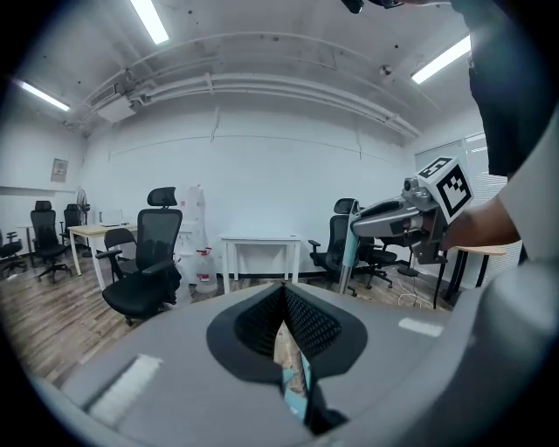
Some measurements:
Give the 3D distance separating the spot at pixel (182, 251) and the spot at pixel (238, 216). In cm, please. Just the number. 87
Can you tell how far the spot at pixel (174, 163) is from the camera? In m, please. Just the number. 1.57
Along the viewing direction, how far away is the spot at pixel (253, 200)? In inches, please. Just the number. 70
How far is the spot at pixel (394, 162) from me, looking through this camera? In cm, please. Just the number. 209
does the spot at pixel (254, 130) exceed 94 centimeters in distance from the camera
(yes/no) yes
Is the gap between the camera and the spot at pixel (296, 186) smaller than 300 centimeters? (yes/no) yes
